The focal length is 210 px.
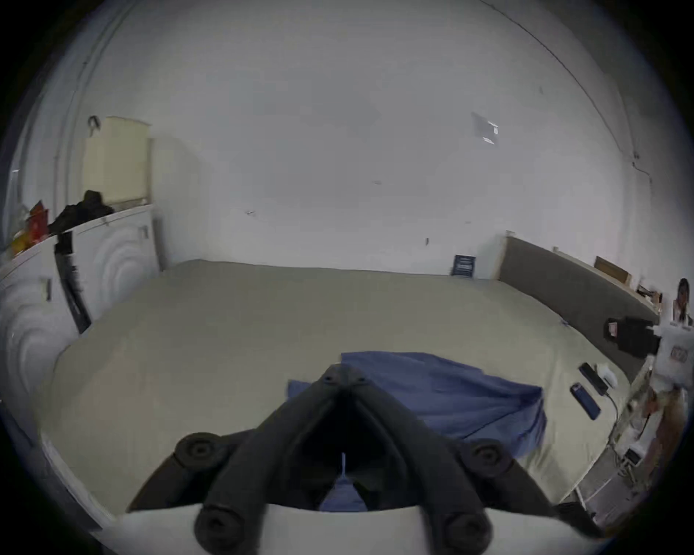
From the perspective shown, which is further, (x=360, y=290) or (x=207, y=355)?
(x=360, y=290)

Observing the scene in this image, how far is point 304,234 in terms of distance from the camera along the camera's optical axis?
41.55 inches

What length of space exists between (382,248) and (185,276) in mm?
1019

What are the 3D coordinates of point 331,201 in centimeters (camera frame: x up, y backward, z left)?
(38.5, -100.9, 7.8)

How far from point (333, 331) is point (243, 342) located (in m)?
0.249

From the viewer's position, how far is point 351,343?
0.531 metres

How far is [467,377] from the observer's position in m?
0.380

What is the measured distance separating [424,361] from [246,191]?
1.068 meters

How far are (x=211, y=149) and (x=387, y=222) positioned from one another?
1.043 meters

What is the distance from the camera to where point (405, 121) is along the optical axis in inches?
34.57

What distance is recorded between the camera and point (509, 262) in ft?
3.550

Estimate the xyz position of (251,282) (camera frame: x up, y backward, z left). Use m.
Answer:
(-0.019, -0.823, 0.404)

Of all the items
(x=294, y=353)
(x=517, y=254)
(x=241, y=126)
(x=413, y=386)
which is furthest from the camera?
(x=517, y=254)

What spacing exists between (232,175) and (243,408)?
3.434 ft

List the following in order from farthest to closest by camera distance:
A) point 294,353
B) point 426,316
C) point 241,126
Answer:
point 241,126
point 426,316
point 294,353

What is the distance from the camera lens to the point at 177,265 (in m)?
0.889

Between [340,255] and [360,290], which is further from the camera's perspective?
[340,255]

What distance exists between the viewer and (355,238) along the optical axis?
3.589 ft

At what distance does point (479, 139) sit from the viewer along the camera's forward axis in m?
0.931

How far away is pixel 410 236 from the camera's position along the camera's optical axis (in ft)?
3.682

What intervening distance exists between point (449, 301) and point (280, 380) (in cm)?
72.6

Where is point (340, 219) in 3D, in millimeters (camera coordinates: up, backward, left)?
(299, -1048, 36)

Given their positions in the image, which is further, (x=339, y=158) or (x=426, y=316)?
(x=339, y=158)
